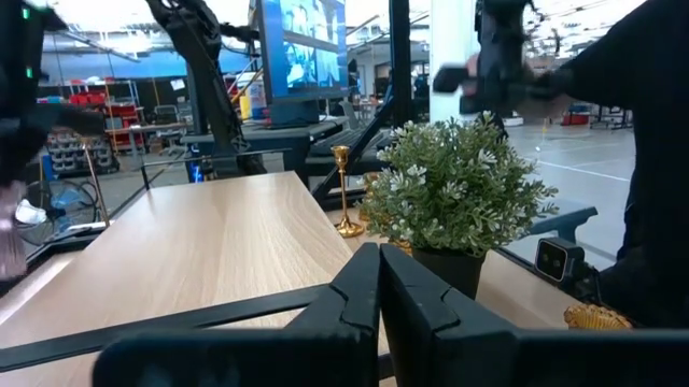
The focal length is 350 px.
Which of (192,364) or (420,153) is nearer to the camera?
(192,364)

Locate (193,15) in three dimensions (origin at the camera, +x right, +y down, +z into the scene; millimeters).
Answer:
(-269, -317, 603)

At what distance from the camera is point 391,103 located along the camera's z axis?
0.78 m

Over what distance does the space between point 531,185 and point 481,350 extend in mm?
330

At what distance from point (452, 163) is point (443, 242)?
72mm

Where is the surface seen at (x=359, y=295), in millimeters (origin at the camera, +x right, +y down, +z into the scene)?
(2, 20, 71)

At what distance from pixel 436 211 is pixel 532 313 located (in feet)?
0.46

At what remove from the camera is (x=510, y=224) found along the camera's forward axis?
1.032 feet

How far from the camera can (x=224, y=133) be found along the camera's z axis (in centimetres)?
68.7

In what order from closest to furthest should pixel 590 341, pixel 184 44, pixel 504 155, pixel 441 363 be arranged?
pixel 590 341 < pixel 441 363 < pixel 504 155 < pixel 184 44

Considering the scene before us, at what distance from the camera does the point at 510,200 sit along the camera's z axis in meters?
0.32

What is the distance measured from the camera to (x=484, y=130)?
1.040 ft

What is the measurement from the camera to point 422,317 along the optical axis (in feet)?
0.21

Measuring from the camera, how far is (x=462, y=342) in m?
0.05

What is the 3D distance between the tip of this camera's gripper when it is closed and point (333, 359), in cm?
7.5

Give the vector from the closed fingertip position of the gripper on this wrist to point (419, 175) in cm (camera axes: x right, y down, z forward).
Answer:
(5.6, -3.8, 21.0)

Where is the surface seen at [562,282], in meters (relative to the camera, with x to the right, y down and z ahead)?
(0.231, 0.092, 0.372)

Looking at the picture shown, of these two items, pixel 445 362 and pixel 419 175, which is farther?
pixel 419 175

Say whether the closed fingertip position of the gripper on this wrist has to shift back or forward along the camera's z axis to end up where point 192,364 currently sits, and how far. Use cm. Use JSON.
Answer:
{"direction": "back", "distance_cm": 7.4}

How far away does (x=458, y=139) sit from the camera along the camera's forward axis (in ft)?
1.03

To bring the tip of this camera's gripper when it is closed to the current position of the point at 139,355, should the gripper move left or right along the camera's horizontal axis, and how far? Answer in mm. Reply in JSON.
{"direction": "left", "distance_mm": 32}

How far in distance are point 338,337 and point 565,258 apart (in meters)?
0.40

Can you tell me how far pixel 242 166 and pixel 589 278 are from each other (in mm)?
631

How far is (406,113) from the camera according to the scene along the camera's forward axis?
783 millimetres

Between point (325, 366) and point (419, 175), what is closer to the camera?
point (325, 366)

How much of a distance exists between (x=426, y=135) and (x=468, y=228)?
0.09 meters

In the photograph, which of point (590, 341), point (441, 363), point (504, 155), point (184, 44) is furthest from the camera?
point (184, 44)
